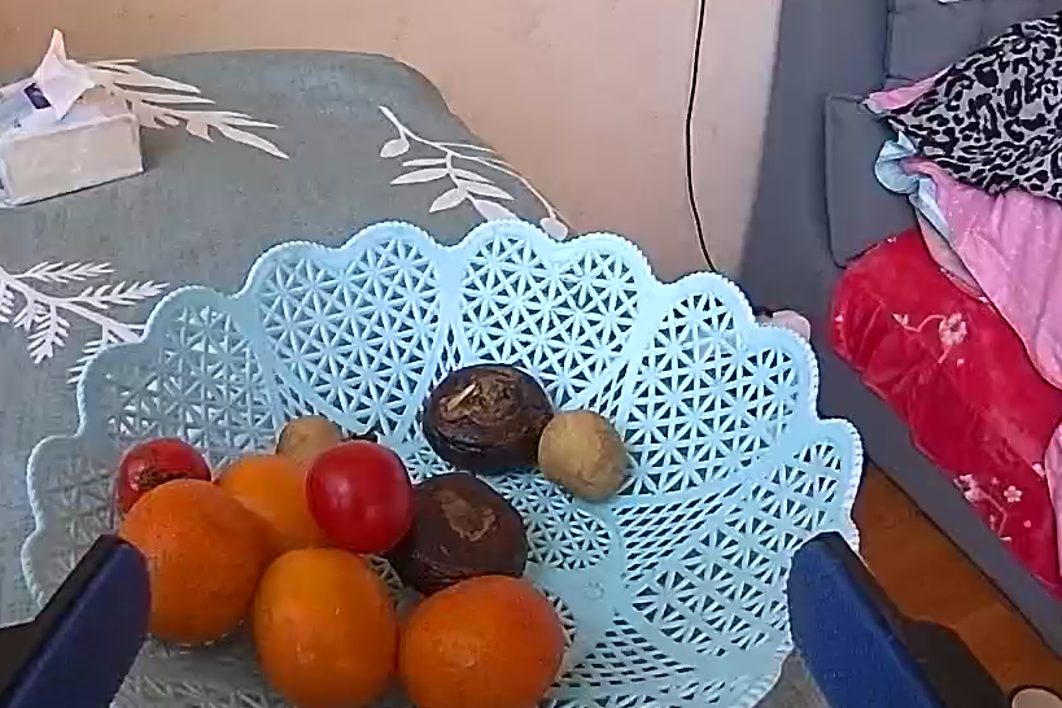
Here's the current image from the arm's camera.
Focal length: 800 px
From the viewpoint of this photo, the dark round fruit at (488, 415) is 9.8 inches away.
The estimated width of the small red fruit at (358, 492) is 1.0 inches.
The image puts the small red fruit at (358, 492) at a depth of 7.6 inches.
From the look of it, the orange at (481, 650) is 6.5 inches from the camera.
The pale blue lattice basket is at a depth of 8.3 inches.
